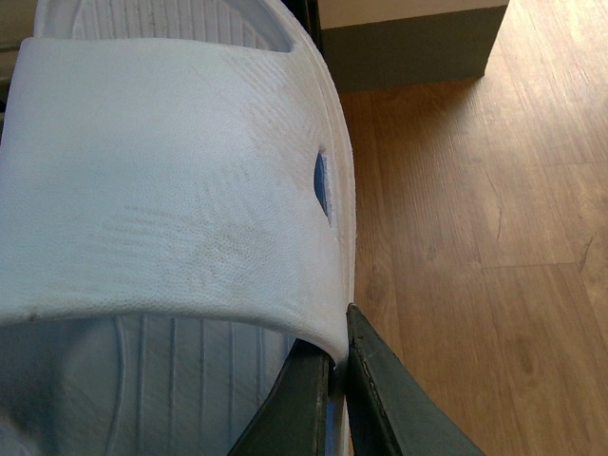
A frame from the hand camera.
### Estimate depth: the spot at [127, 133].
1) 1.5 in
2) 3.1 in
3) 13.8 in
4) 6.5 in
2

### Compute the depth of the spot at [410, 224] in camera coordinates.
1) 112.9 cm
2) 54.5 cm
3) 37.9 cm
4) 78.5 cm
2

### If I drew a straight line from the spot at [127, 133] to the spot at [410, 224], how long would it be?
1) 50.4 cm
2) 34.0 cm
1

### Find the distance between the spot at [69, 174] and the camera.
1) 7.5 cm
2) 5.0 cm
1

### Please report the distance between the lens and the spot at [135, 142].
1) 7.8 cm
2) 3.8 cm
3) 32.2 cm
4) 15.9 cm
1

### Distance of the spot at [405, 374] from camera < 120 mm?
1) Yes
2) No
1

